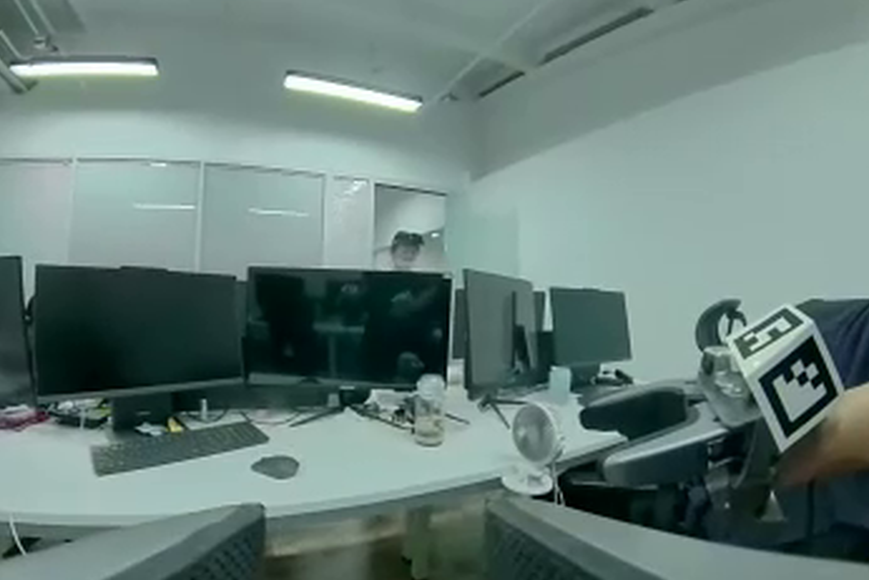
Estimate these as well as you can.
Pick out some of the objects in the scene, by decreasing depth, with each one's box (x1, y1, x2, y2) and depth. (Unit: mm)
- black computer monitor: [550, 289, 633, 369], 1499 mm
- black computer monitor: [465, 269, 537, 394], 1192 mm
- black computer monitor: [244, 269, 452, 389], 1125 mm
- clear plastic bottle: [414, 374, 447, 447], 948 mm
- black computer monitor: [35, 266, 244, 399], 800 mm
- white desk fan: [502, 402, 565, 497], 773 mm
- black keyboard: [90, 422, 269, 477], 744 mm

